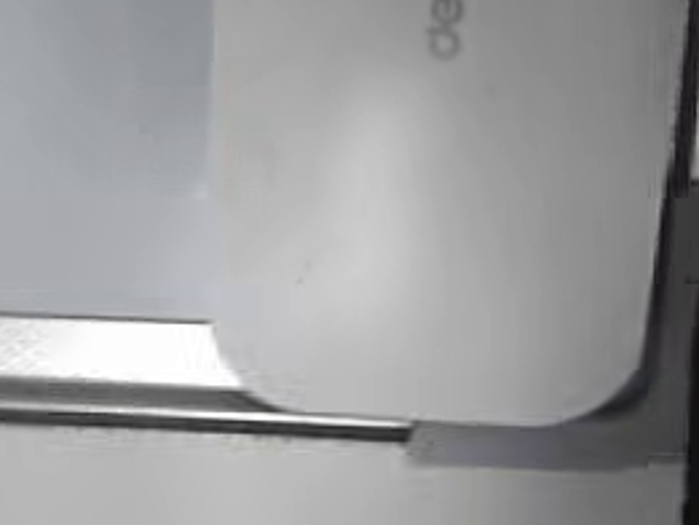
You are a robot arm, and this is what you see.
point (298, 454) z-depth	24.2cm
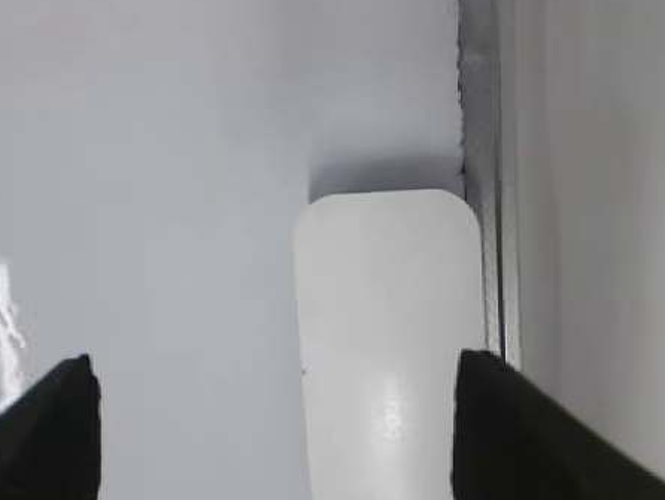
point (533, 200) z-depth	26.6cm
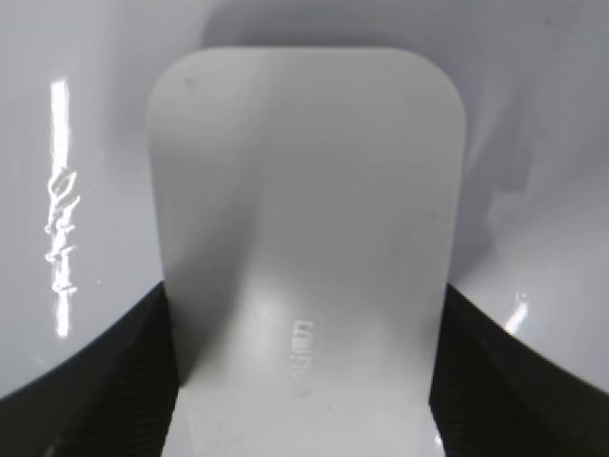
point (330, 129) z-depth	9.1cm
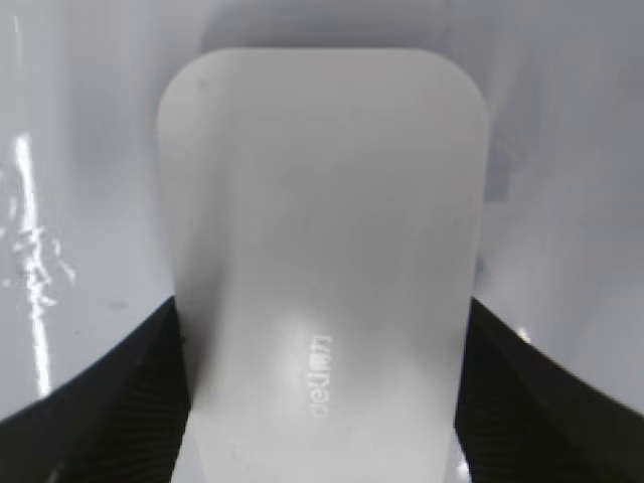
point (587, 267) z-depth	14.7cm
